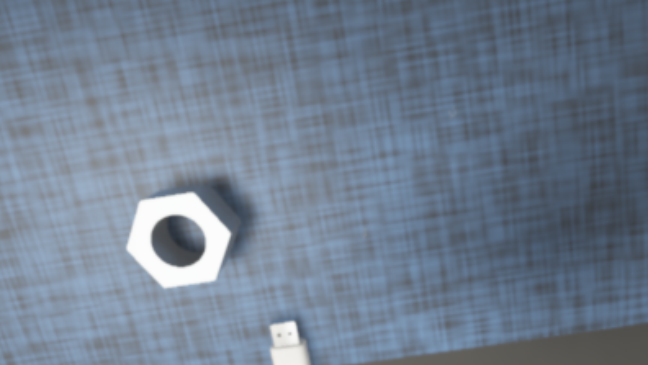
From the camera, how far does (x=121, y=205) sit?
0.240 meters

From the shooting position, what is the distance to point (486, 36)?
8.35 inches

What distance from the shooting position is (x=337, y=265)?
0.239 meters

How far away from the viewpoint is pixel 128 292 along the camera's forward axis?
24.9 centimetres

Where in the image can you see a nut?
(162, 246)

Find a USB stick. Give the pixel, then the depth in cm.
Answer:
[292,360], 24.1 cm

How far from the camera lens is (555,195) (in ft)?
0.733

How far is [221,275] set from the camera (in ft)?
0.801

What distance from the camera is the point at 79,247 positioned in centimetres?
24.6

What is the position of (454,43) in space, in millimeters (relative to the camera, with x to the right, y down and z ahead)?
(54, -58, 214)

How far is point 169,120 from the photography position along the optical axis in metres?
0.230

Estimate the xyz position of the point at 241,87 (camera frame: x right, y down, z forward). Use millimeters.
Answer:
(-35, -40, 225)
